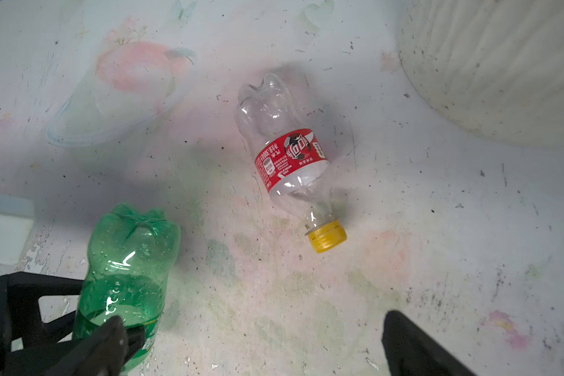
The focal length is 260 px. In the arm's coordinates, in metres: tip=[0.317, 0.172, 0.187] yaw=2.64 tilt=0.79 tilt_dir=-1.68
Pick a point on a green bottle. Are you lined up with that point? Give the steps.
Green bottle: at (135, 241)
Spot straight below the gripper: (313, 278)
Offset right in the picture ≈ -0.102 m
Offset up in the picture ≈ 0.031 m
Picture right, in the arm's axes = (cos(yaw), sin(yaw)) = (cos(2.64), sin(2.64)) = (-0.877, 0.481)
Picture up, in the arm's axes = (-sin(yaw), cos(yaw)) = (-0.481, -0.877)
Move = offset right * picture right + offset up * picture up = -0.102 * (-0.877, 0.481) + 0.031 * (-0.481, -0.877) = (0.075, -0.076) m
New position = tip + move = (0.317, 0.172) + (0.075, -0.076) = (0.392, 0.096) m
Distance to move = sqrt(0.075^2 + (-0.076)^2) = 0.107 m
Lined up (within 0.02 m)? 0.107 >= 0.02, so no
